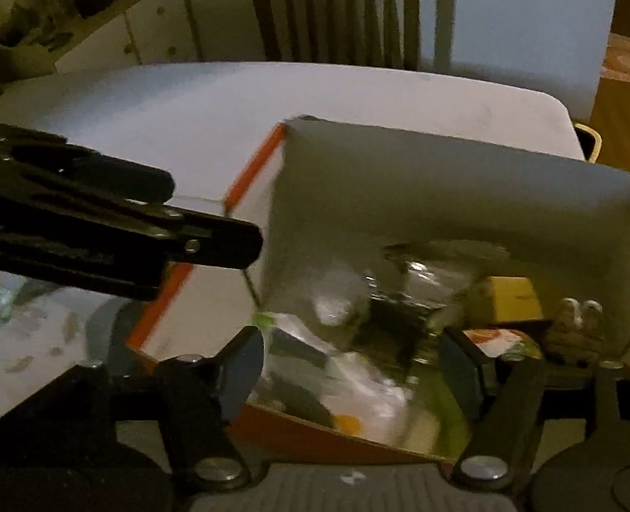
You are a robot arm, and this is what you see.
What's the camera's distance to the spot at pixel (71, 23)?
(A) 95.0 centimeters
(B) 29.7 centimeters
(C) 43.7 centimeters
(D) 64.5 centimeters
A

Identify whichever of the spot at pixel (92, 425) and the orange-edged cardboard box located at (452, 187) lies farther from the camera.
(A) the spot at pixel (92, 425)
(B) the orange-edged cardboard box located at (452, 187)
B

i need the depth for the spot at pixel (533, 142)
(A) 44.4 centimeters
(B) 15.8 centimeters
(C) 26.5 centimeters
(D) 74.3 centimeters
A

Estimate how far the orange-edged cardboard box located at (452, 187) lies from the spot at pixel (46, 306) in the physical scene.
(A) 38.7 centimeters
(B) 83.2 centimeters
A

